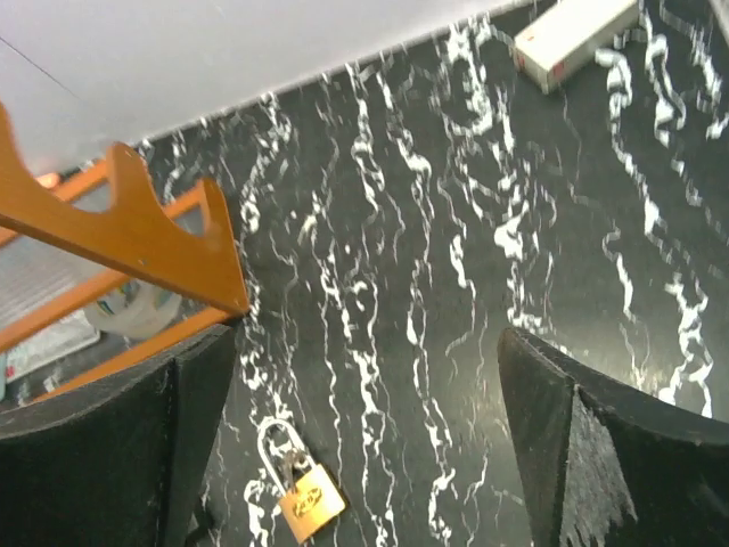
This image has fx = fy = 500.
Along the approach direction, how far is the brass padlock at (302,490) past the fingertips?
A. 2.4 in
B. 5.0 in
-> A
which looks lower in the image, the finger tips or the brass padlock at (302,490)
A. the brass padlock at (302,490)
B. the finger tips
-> A
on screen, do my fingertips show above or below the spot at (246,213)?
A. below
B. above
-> A
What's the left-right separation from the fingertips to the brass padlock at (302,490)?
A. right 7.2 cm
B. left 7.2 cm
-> B
